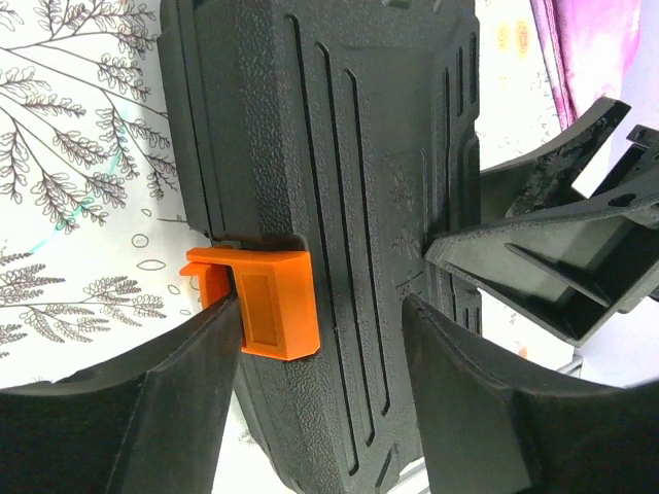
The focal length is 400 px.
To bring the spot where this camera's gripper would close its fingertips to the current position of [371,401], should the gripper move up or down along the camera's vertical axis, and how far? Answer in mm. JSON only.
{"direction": "down", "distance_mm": 45}

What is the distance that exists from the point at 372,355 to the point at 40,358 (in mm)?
124

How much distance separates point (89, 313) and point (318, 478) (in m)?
0.111

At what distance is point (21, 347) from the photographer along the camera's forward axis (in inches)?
5.41

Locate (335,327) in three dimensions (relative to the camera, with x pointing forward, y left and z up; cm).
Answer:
(14.8, -0.1, -2.8)

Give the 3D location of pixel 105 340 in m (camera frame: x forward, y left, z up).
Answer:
(0.156, 0.089, -0.035)

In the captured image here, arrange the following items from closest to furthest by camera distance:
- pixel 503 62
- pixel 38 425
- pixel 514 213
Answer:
pixel 38 425
pixel 514 213
pixel 503 62

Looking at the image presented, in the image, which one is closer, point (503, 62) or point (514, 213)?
point (514, 213)

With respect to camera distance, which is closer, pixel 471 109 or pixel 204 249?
pixel 204 249

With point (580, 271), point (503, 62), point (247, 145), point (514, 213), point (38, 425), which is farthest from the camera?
point (503, 62)

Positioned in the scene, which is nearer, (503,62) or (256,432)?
(256,432)

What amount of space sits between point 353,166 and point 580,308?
0.127 m

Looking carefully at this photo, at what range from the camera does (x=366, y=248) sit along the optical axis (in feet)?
0.504

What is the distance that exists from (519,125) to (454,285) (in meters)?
0.255

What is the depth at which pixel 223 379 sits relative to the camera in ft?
0.406

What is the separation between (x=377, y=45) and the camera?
0.453 feet

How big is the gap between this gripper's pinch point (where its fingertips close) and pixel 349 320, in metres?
0.013

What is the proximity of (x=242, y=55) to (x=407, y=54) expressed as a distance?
0.227 ft

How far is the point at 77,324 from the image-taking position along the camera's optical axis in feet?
0.487

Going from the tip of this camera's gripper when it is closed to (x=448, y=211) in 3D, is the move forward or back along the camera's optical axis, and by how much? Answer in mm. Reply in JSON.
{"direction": "forward", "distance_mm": 43}

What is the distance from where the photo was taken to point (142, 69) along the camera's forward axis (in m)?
0.151

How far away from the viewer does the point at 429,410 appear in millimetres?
114

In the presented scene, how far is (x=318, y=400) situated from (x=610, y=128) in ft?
0.699

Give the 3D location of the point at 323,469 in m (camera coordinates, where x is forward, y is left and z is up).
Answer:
(0.160, 0.003, -0.088)

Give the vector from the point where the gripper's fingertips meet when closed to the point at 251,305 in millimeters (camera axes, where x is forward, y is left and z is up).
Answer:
(-16, 23, 1)

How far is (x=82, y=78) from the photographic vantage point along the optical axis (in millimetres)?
138

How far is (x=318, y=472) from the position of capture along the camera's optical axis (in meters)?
0.160
